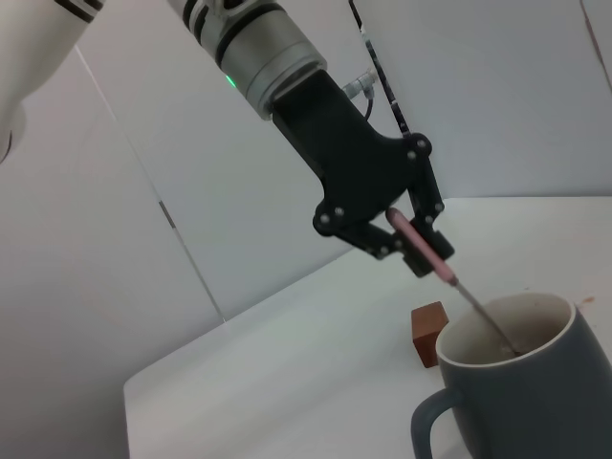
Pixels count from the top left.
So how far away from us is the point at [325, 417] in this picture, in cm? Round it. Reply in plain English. The camera sees the point at [325, 417] at a depth of 49 cm.
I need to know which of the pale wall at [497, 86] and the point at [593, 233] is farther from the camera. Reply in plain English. As for the pale wall at [497, 86] and the point at [593, 233], the farther away is the pale wall at [497, 86].
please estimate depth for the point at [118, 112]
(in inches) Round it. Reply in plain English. From the lens, the point at [118, 112] is about 32 in away.
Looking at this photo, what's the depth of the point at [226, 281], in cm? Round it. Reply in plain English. Looking through the camera, the point at [226, 281] is about 88 cm away.
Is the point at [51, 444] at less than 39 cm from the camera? Nope
